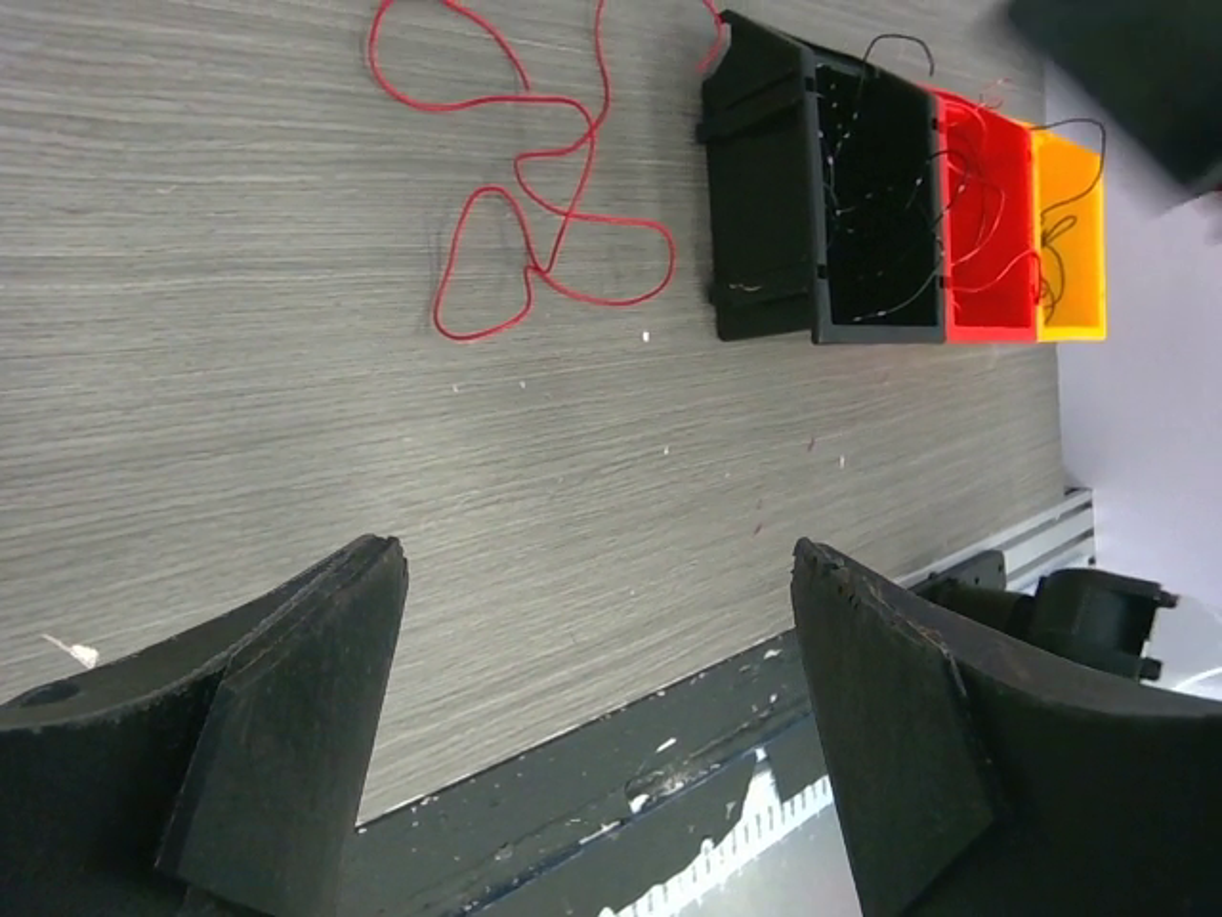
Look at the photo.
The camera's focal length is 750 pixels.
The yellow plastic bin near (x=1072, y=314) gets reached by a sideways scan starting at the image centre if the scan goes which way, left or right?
right
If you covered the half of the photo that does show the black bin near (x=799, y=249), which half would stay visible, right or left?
left
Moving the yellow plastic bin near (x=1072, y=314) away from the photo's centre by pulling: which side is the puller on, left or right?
right
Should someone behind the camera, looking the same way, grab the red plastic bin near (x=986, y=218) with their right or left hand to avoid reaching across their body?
right
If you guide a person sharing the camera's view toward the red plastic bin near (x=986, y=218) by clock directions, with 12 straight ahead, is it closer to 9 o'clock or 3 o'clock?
3 o'clock
